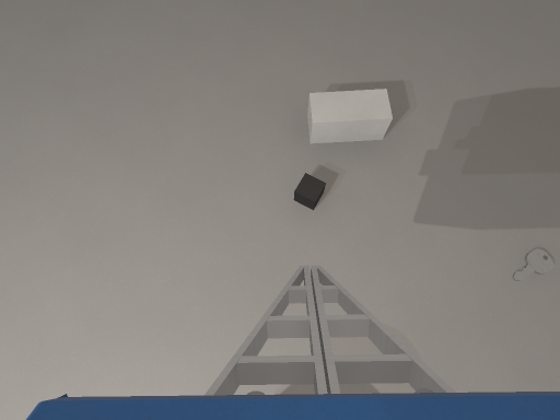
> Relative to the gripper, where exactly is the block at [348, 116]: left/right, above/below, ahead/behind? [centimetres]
5 cm right, 5 cm up and 17 cm forward
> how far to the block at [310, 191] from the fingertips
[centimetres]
Approx. 14 cm
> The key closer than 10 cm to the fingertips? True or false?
False
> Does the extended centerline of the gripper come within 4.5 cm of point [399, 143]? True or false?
False
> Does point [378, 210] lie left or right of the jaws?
Right
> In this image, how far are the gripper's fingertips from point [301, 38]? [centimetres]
Approx. 31 cm
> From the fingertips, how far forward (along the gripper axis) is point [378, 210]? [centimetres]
Approx. 15 cm
